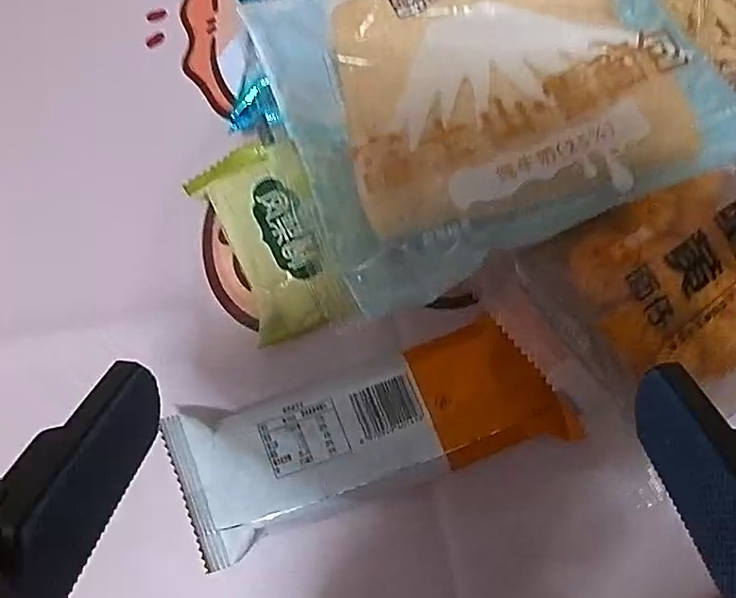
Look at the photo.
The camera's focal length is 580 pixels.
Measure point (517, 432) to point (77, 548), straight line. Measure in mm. approximately 129 mm
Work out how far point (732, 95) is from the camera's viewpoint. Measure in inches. approximately 6 in
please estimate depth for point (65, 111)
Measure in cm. approximately 22 cm
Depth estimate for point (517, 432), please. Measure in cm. approximately 17 cm
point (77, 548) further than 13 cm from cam no
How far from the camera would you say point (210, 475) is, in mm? approximately 174 mm
